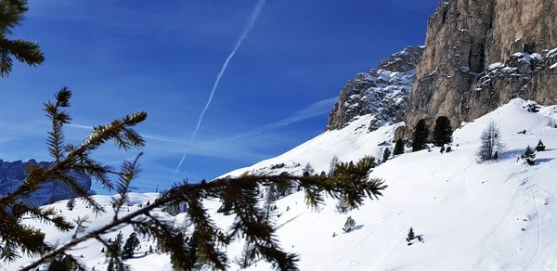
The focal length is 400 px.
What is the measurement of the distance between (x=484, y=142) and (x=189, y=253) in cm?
4698

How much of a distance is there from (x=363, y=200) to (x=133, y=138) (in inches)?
59.4

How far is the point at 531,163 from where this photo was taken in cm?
3544

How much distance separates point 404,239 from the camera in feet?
87.8

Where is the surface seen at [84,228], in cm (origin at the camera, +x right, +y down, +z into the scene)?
(-99, 47, 205)

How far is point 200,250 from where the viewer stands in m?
1.64

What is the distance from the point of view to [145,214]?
163 cm

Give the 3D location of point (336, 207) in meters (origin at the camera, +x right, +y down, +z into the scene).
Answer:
(6.23, 7.72, 43.22)

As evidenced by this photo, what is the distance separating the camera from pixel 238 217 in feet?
5.45

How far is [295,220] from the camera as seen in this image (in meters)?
48.0

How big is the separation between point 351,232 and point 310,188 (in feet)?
109

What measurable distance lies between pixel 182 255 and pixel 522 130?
79867mm

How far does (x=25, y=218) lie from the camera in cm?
252

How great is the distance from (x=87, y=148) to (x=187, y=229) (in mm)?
973

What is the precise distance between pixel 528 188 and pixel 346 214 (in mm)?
16845

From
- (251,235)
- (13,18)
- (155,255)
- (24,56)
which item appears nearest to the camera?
(13,18)

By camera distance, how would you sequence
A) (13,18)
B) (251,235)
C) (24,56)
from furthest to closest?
(24,56)
(251,235)
(13,18)

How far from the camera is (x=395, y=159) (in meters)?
57.9

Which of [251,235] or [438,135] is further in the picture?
[438,135]

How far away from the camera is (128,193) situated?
1.67 meters

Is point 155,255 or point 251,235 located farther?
point 155,255

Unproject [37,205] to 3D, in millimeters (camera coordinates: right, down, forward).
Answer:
(-1648, 480, 2756)

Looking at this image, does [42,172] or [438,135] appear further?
[438,135]
